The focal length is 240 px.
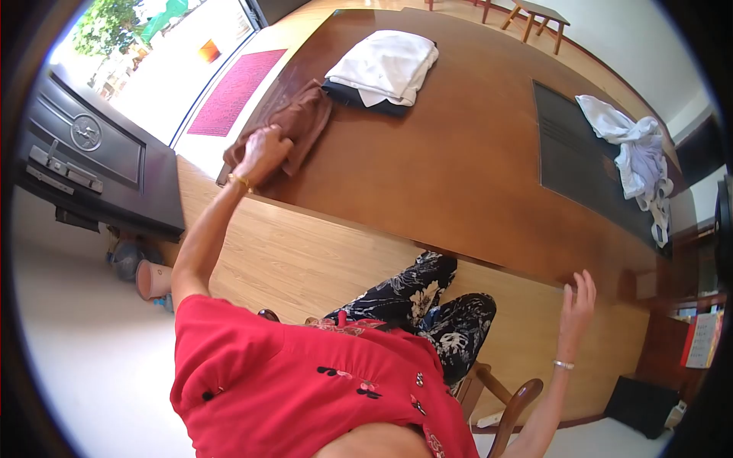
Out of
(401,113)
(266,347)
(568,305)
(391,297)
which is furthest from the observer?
(391,297)

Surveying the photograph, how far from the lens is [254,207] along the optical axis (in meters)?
1.220

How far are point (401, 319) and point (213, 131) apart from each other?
70.81 inches

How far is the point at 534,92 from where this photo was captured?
447 millimetres

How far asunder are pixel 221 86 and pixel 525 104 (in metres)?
2.258

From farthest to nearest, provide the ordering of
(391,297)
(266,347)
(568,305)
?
1. (391,297)
2. (568,305)
3. (266,347)

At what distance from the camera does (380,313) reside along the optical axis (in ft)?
1.680

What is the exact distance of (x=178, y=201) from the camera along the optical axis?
55.22 inches

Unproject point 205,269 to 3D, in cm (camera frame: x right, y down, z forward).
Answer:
(-24.4, 5.3, 27.8)

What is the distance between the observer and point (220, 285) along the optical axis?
1065mm

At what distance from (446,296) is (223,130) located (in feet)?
5.787

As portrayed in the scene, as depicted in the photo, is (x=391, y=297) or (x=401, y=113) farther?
(x=391, y=297)

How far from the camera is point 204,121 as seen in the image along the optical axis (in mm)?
1368

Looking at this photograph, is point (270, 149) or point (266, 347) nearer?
point (266, 347)

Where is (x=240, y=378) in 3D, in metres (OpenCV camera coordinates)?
(-0.110, 0.120, 0.146)

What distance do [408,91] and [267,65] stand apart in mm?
1792

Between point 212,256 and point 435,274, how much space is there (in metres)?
0.492

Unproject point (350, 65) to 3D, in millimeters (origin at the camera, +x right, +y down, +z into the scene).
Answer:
(-48, -360, 412)

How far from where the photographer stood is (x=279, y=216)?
3.865 ft

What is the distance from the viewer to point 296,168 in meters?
0.430

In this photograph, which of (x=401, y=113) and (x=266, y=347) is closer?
(x=266, y=347)

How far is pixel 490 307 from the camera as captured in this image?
1.879ft

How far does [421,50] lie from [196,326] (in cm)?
67.5
